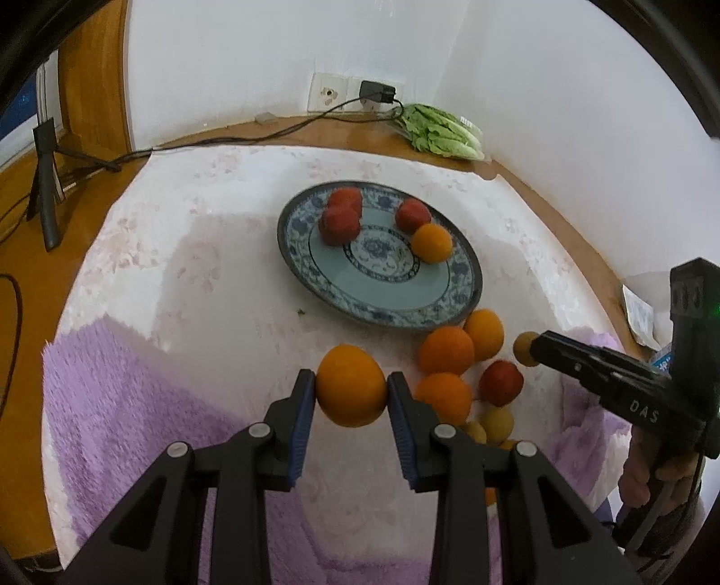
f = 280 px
How do the spot at pixel (542,350) and the spot at pixel (533,407) compare, which is closer to the camera? Reply in plain English. Answer: When the spot at pixel (542,350) and the spot at pixel (533,407) are compared by distance to the camera, the closer is the spot at pixel (542,350).
What's the z-distance of the spot at pixel (443,402) from the camera? I need it in cm. Reply in plain English. Answer: Relative to the camera, the spot at pixel (443,402) sits at a depth of 13.4 centimeters.
Is the spot at pixel (226,410) nearer to the point the photo was taken from than the spot at pixel (254,134)? Answer: Yes
Give me the depth of the spot at pixel (401,448). I need it in cm. Reply in plain English. Answer: From the lens, the spot at pixel (401,448) is about 8.7 centimeters away.
How far is the spot at pixel (254,134) located from the spot at pixel (401,448)? I need it in cm. Reply in plain English. Answer: The distance separating the spot at pixel (254,134) and the spot at pixel (401,448) is roughly 44.8 centimeters.
How far does the spot at pixel (429,455) lie from the point of view of this shot? I need it in cm. Reply in plain English. Answer: The spot at pixel (429,455) has a depth from the camera of 7.1 centimeters.
